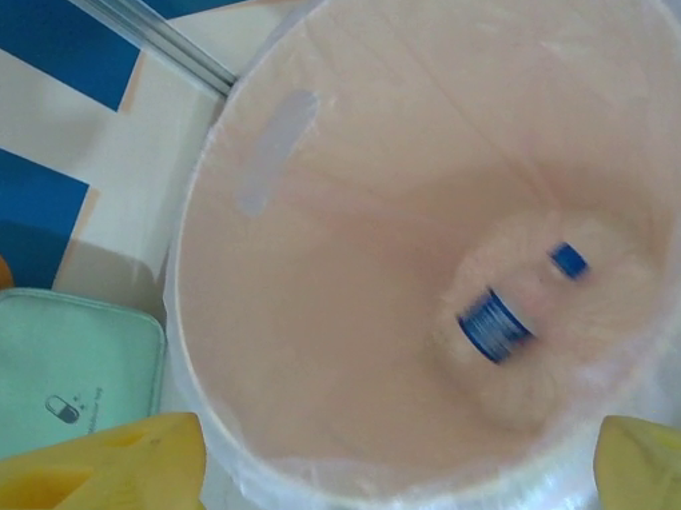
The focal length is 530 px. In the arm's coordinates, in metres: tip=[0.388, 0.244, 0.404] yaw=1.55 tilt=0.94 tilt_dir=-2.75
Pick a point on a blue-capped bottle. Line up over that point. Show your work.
Blue-capped bottle: at (498, 321)
Going straight down, the gripper lands at: (531, 446)
Gap right in the picture ≈ -0.088 m
Gap up in the picture ≈ 0.106 m
Picture right, in the arm's axes = (cos(yaw), sin(yaw)) = (cos(1.55), sin(1.55)) = (0.021, 1.000)
Picture up, in the arm's axes = (-sin(yaw), cos(yaw)) = (-1.000, 0.021)
Move = gap right × picture right + gap up × picture up = -0.088 × (0.021, 1.000) + 0.106 × (-1.000, 0.021) = (-0.108, -0.086) m
Target = tip + move = (0.388, 0.244) + (-0.108, -0.086) = (0.280, 0.158) m
Distance to move = √((-0.108)² + (-0.086)²) = 0.138 m
Lined up already (within 0.02 m)? 0.138 ≥ 0.02, so no
